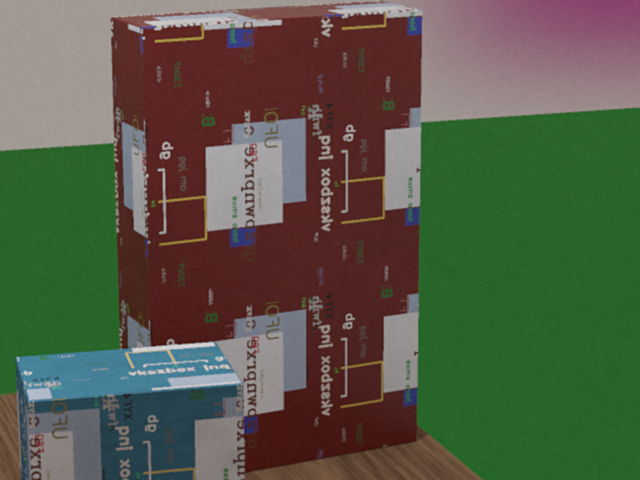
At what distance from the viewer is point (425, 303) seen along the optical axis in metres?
3.884

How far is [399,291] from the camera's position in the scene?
1151mm

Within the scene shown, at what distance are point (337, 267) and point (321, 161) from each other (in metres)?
0.069

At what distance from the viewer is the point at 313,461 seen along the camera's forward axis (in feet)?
3.772

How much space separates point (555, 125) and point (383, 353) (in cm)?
478.5

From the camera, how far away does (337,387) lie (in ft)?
3.762

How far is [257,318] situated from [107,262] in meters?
3.137

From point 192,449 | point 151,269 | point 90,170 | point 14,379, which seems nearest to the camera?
point 192,449

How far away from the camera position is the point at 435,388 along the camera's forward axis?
3.344 meters

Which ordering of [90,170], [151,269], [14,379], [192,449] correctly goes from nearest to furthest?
1. [192,449]
2. [151,269]
3. [14,379]
4. [90,170]

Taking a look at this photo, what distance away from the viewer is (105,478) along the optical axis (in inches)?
32.00

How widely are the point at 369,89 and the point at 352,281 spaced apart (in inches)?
4.77

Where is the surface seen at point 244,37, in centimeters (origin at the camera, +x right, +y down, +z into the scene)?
(-4.4, -11.9, 106.4)

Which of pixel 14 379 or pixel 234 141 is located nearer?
pixel 234 141

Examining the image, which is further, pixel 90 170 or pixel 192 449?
pixel 90 170

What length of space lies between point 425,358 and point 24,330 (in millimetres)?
828

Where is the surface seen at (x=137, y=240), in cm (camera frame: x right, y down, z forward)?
(-10.9, 0.0, 108.1)

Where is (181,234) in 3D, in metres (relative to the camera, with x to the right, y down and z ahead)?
(-0.082, -0.003, 1.074)

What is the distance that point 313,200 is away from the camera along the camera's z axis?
110.9cm

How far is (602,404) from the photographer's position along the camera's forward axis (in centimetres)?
325.9

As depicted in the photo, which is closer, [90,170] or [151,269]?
[151,269]

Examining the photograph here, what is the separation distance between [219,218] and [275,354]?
0.097 metres

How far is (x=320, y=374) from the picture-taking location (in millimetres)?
1139
